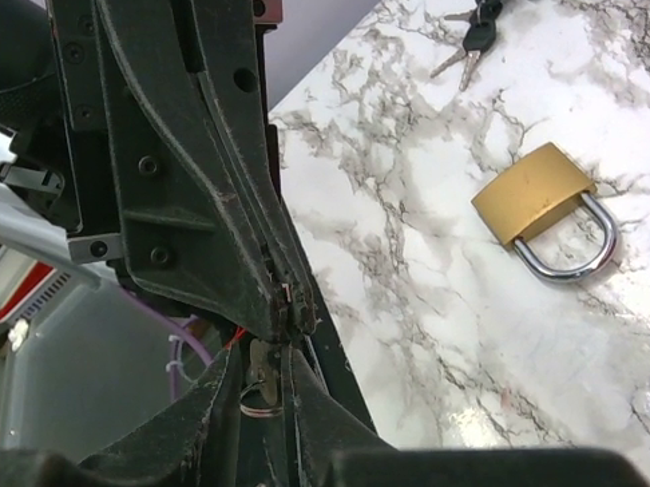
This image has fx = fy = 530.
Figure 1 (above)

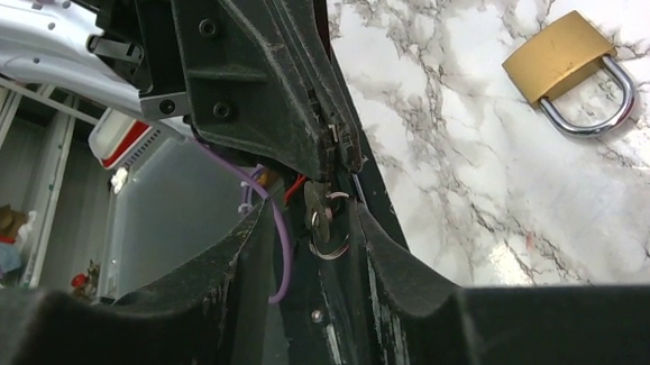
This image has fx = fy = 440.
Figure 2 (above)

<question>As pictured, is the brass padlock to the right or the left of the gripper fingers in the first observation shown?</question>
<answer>Right.</answer>
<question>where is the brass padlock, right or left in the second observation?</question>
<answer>Right.</answer>
